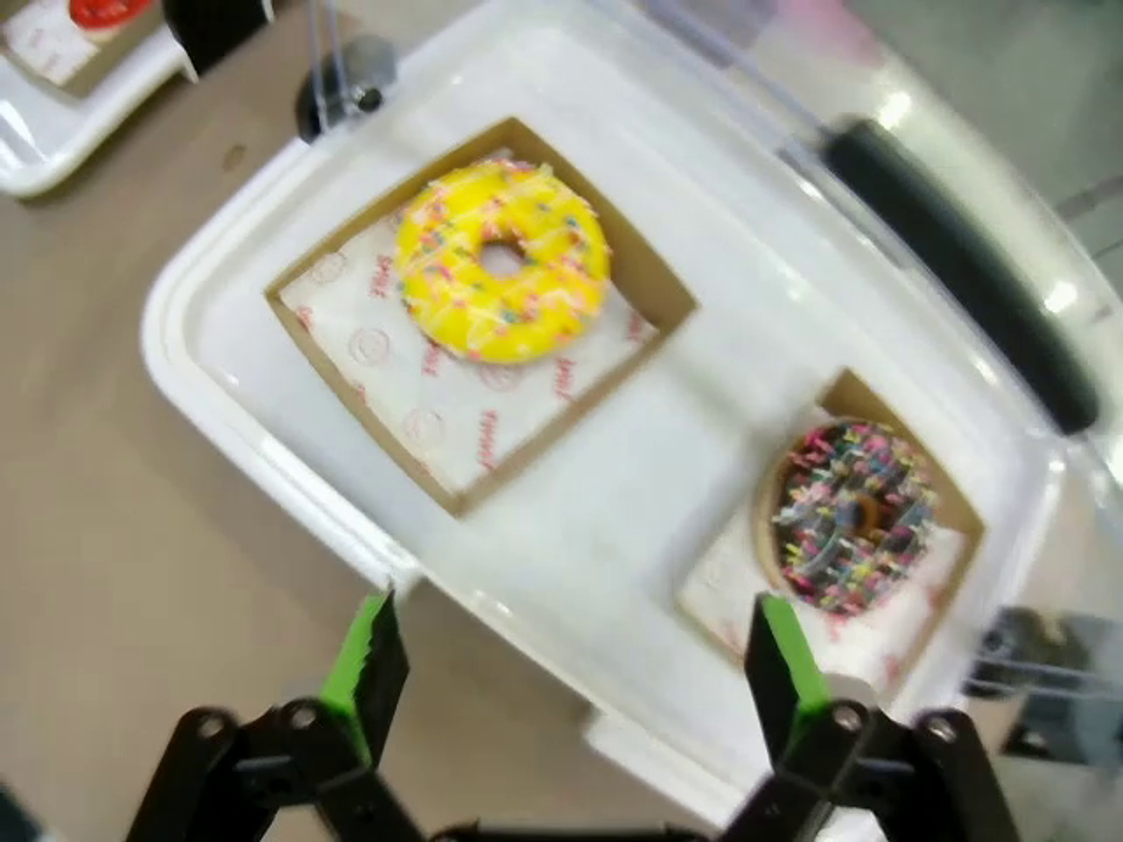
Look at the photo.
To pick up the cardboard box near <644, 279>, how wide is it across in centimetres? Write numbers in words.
fourteen centimetres

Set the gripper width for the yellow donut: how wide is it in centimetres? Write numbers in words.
nine centimetres

